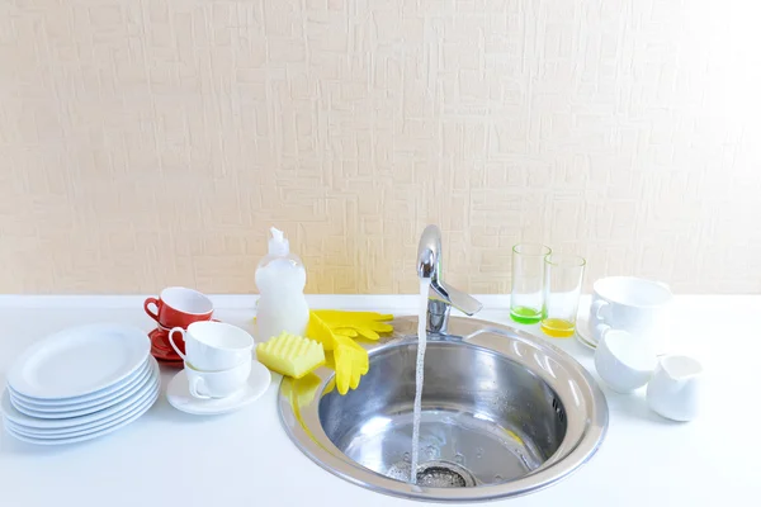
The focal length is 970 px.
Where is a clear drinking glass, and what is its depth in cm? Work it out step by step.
Position in the image: (561, 293)
Endpoints: (557, 337), (566, 255)
Size in the image = √((566 - 557)² + (337 - 255)²) = 82 px
Real size ≈ 14.5 cm
Depth = focal length × real size / size in the image = 970 × 14.5 / 82 = 171.5 cm
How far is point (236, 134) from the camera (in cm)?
169.1
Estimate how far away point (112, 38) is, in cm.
164.0
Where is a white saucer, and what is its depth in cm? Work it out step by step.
Position in the image: (218, 403)
Endpoints: (169, 402), (268, 385)
Size in the image = √((268 - 169)² + (402 - 385)²) = 100 px
Real size ≈ 15.1 cm
Depth = focal length × real size / size in the image = 970 × 15.1 / 100 = 146.5 cm
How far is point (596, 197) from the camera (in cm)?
173.6
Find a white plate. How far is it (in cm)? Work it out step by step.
Position in the image: (88, 427)
Endpoints: (14, 432), (152, 403)
Size in the image = √((152 - 14)² + (432 - 403)²) = 141 px
Real size ≈ 21.0 cm
Depth = focal length × real size / size in the image = 970 × 21.0 / 141 = 144.5 cm
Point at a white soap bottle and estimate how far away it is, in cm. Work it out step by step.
Position in the image: (280, 290)
Endpoints: (279, 231), (280, 332)
Size in the image = √((280 - 279)² + (332 - 231)²) = 101 px
Real size ≈ 16.8 cm
Depth = focal length × real size / size in the image = 970 × 16.8 / 101 = 161.3 cm
